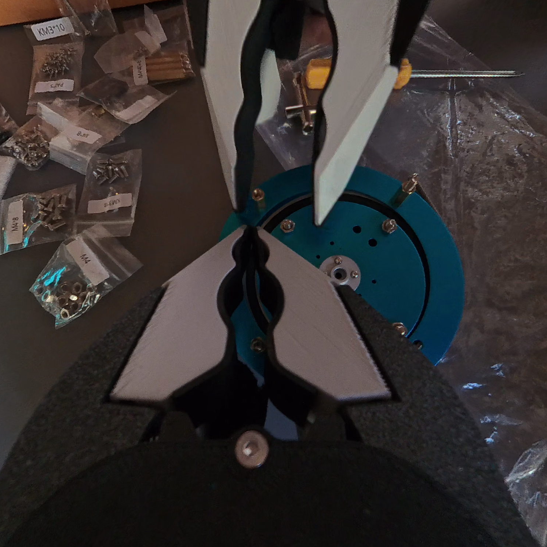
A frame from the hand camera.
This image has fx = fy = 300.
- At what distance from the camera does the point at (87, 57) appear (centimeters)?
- Depth: 21.6 cm.
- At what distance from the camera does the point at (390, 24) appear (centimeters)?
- Depth: 9.5 cm.
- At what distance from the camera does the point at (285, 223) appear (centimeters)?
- Depth: 15.4 cm.
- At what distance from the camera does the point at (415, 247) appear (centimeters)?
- Depth: 15.1 cm.
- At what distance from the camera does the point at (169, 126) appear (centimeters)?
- Depth: 20.0 cm.
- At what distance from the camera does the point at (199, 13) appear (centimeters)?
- Depth: 11.3 cm.
